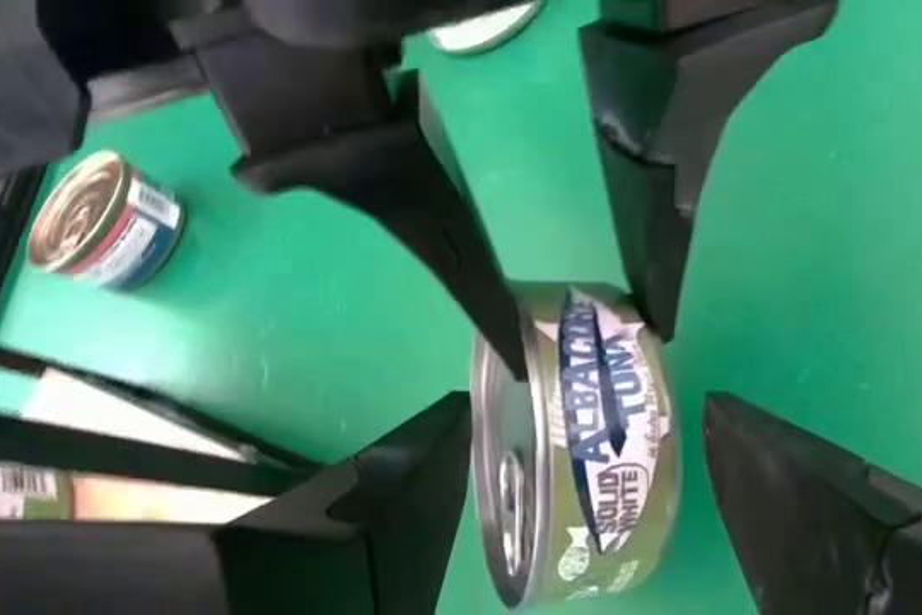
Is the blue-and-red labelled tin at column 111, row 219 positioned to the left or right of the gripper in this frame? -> Left.
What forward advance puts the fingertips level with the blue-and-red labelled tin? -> 22.6 centimeters.
